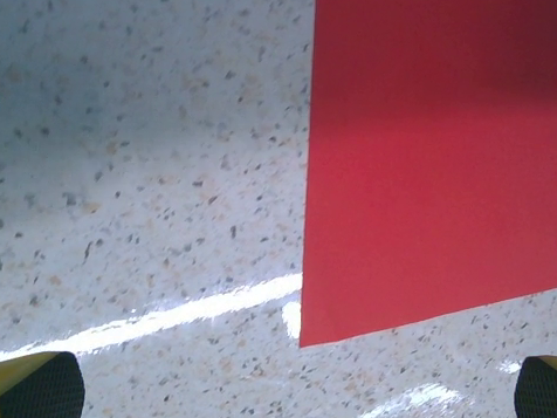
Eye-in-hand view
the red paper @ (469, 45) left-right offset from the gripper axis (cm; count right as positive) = 7.4
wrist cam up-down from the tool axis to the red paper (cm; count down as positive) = -4.7
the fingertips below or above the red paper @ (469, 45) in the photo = below
